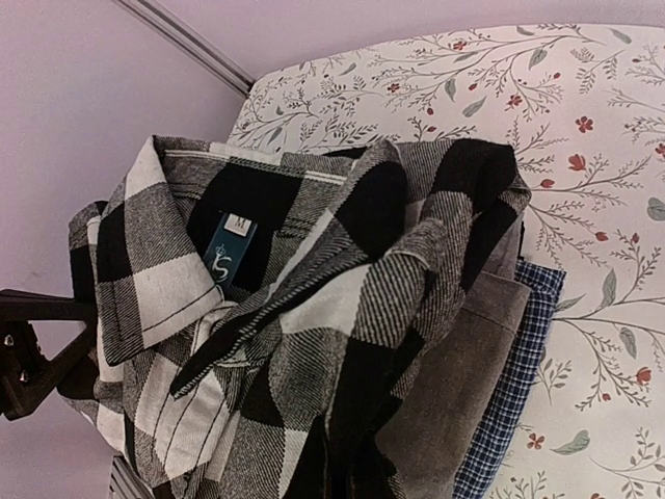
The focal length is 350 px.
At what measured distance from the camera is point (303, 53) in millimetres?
493

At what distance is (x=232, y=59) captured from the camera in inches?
21.73

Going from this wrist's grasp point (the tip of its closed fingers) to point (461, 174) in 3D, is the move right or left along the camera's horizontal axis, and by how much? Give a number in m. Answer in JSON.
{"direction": "right", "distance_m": 0.040}

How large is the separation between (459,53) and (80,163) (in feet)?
1.702

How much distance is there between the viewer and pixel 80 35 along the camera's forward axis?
363 millimetres

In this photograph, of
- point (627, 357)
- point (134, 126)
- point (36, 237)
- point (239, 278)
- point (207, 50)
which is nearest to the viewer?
point (239, 278)

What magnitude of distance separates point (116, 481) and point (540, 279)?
2.313ft

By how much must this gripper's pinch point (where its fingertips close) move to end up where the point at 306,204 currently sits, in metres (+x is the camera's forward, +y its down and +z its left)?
(0.050, -0.070, 0.013)

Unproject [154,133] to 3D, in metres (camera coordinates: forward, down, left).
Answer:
(0.498, -0.182, 0.288)

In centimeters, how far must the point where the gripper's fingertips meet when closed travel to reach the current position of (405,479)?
8.3

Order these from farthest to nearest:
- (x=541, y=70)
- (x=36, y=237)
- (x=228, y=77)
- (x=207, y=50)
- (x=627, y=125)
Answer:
(x=228, y=77)
(x=207, y=50)
(x=36, y=237)
(x=541, y=70)
(x=627, y=125)

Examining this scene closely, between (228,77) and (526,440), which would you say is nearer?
(526,440)

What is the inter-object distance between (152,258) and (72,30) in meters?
0.497

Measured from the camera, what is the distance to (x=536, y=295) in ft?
0.572

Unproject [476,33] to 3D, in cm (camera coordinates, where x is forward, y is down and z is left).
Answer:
(32.9, -24.2, -16.1)

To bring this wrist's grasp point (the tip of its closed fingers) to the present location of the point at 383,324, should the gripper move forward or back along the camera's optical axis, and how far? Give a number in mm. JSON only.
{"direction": "back", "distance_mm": 18}

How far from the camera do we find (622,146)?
211mm

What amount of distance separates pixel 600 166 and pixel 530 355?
168mm

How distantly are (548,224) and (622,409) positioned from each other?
0.484ft

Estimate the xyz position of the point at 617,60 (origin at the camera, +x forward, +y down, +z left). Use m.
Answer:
(0.226, -0.175, -0.266)

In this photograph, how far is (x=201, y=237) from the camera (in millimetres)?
148

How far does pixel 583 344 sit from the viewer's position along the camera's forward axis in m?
0.196

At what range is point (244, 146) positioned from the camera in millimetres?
507

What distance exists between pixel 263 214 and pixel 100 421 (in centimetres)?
14.6

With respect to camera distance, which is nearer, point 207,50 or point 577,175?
point 577,175

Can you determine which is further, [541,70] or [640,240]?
[541,70]

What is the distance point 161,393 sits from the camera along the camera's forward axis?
0.120 meters
